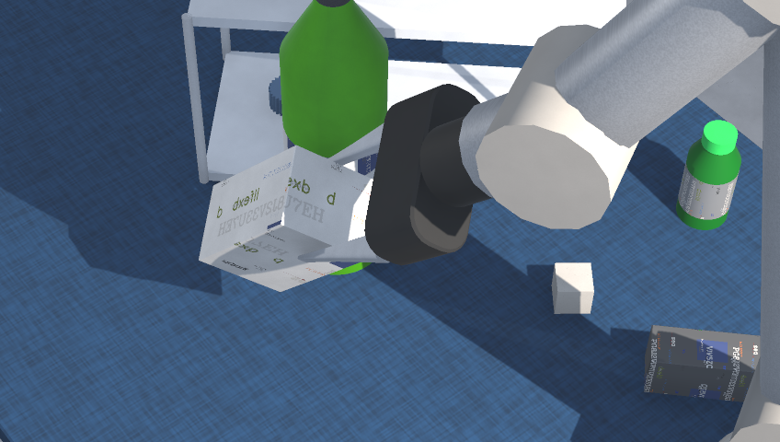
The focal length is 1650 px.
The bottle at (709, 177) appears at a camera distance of 5 feet.
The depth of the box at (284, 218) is 4 feet.
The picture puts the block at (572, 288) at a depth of 5 feet.
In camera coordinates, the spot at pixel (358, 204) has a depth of 4 feet.
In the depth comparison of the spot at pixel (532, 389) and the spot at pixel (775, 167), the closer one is the spot at pixel (775, 167).
